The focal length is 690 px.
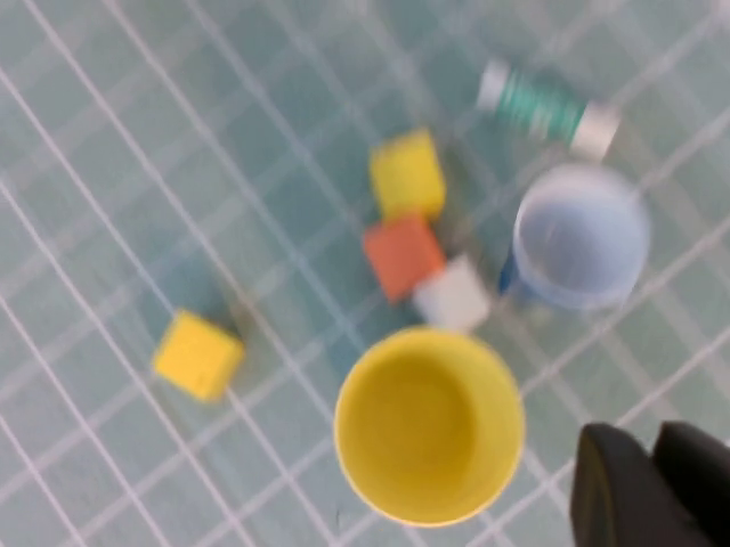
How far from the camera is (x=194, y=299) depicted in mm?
431

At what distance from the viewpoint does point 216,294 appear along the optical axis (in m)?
0.431

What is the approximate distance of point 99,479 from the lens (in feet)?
1.367

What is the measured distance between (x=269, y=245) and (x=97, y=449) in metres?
0.162

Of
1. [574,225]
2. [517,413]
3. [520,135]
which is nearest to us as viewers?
[517,413]

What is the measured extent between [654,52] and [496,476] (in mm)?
291

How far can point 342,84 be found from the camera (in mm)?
445

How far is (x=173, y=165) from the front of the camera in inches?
17.45

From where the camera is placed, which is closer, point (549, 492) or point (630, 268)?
point (630, 268)

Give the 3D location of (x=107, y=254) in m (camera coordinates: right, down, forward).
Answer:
(-0.157, -0.018, 0.437)

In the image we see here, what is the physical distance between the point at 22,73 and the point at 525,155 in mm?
330

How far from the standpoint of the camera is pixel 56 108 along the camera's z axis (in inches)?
17.76

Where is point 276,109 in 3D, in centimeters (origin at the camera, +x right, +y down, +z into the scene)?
(-5.1, -11.2, 44.5)

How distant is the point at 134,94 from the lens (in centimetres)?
45.0

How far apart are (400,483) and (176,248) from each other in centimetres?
20.2

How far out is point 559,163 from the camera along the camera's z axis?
0.428 m

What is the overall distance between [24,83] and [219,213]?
0.156m

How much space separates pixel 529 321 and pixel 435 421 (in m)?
0.089

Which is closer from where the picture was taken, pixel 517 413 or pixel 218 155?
pixel 517 413

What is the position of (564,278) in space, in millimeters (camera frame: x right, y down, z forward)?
(112, -2, 373)

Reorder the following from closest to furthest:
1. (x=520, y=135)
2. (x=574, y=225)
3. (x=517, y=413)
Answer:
(x=517, y=413), (x=574, y=225), (x=520, y=135)

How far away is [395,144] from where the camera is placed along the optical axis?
1.440 ft
